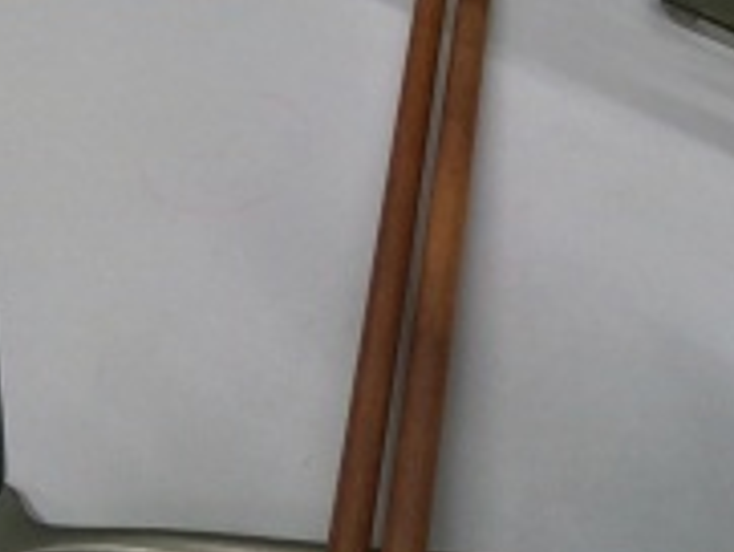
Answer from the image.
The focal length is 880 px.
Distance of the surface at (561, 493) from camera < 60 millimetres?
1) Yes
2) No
2
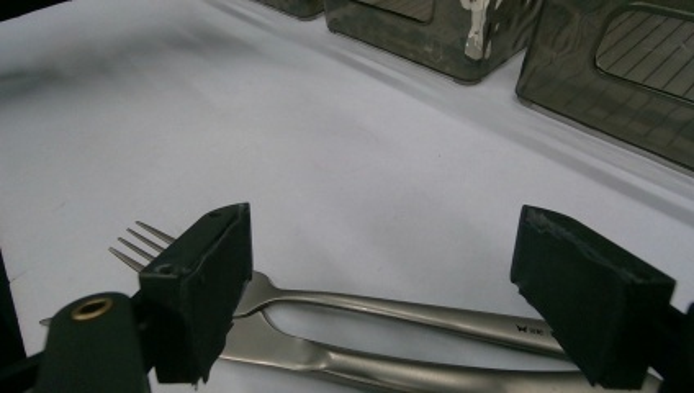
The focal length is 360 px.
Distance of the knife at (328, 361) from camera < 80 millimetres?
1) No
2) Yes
1
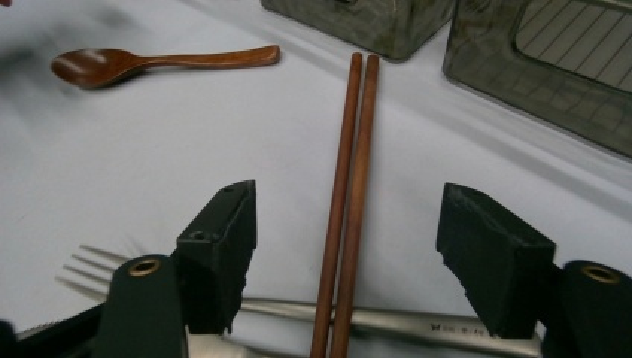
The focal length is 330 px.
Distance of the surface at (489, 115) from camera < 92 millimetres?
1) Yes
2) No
2
